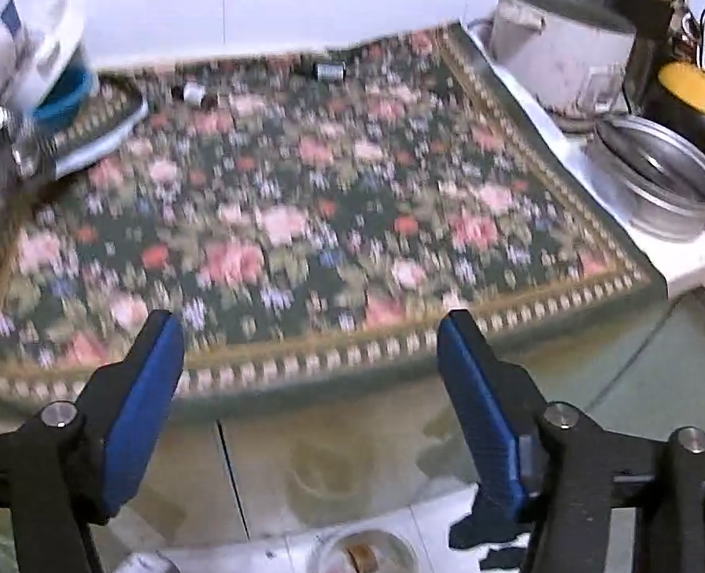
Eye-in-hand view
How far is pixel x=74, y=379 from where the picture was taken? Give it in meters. Maybe 0.341 meters.
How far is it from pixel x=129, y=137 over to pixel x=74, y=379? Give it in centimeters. Looks like 37.1 centimeters.
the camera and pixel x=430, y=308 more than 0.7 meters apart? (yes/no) No.
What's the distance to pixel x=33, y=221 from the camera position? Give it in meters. Depth: 0.447 meters.
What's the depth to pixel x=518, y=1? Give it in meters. 0.604 meters from the camera.
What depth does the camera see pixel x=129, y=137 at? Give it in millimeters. Estimated at 575 millimeters.
